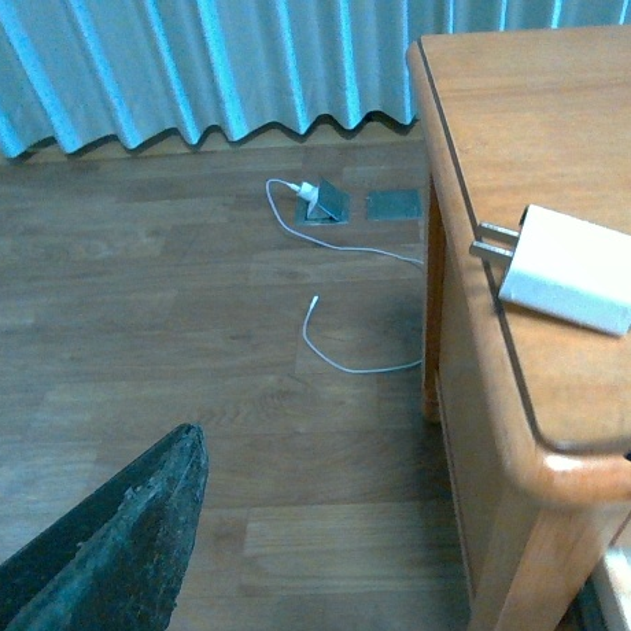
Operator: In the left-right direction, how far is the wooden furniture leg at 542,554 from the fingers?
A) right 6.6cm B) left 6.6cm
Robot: A
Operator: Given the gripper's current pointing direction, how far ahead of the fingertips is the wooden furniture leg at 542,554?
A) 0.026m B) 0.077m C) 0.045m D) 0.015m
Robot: B
